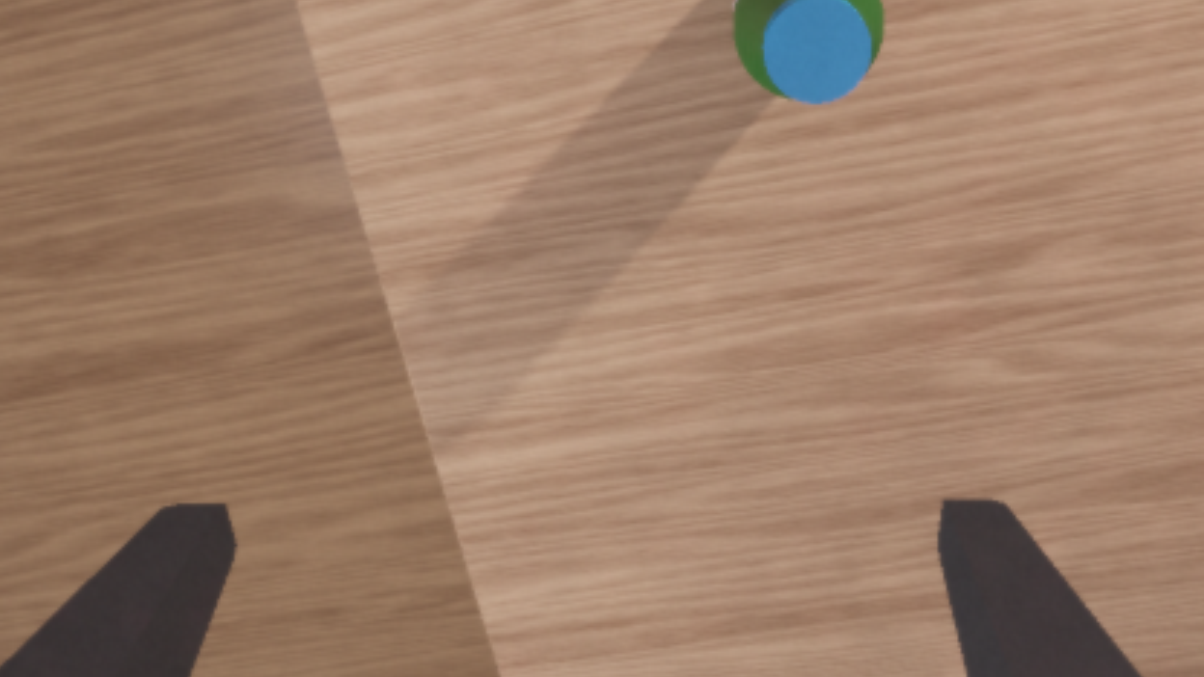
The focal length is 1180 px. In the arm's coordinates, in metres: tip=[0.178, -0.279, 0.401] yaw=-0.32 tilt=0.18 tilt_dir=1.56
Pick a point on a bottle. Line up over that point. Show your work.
Bottle: at (811, 24)
Where the gripper would land: (700, 19)
Offset right in the image ≈ 0.036 m
Offset up in the image ≈ 0.019 m
Image right, in the arm's axes = (cos(yaw), sin(yaw)) = (cos(-0.32), sin(-0.32)) = (0.949, -0.315)
Image up, in the arm's axes = (-sin(yaw), cos(yaw)) = (0.315, 0.949)
Move = offset right * image right + offset up * image up = 0.036 * (0.949, -0.315) + 0.019 * (0.315, 0.949) = (0.040, 0.007) m
New position = tip + move = (0.178, -0.279) + (0.040, 0.007) = (0.218, -0.272) m
Distance to move = sqrt(0.040^2 + 0.007^2) = 0.041 m
Lined up before the move (within 0.02 m)? 0.041 >= 0.02, so no
